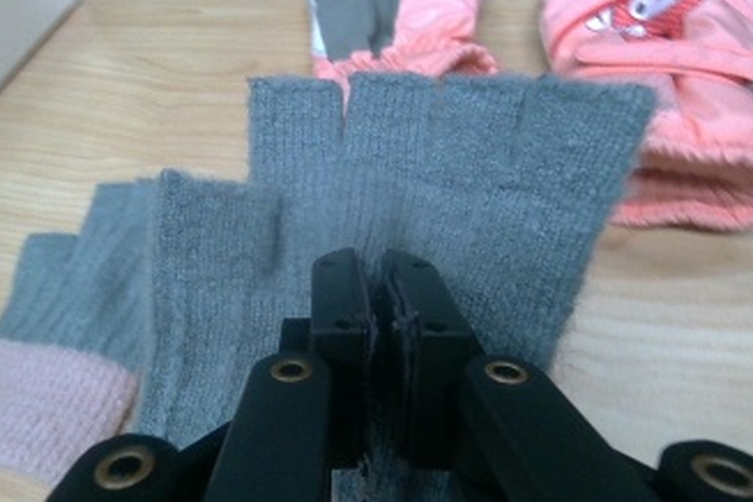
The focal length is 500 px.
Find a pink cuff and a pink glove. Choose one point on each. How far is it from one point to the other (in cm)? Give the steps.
Pink cuff: pixel (37, 404), depth ≈ 21.2 cm
Pink glove: pixel (717, 178), depth ≈ 19.0 cm
Offset in the image plane ≈ 28.8 cm
Depth offset = 21.2 - 19.0 = 2.2 cm
Distance = √(offset in the image plane² + depth offset²) = √(28.8² + 2.2²) = 28.9 cm
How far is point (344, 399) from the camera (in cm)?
7.6
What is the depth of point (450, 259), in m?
0.106
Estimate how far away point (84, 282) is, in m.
0.240
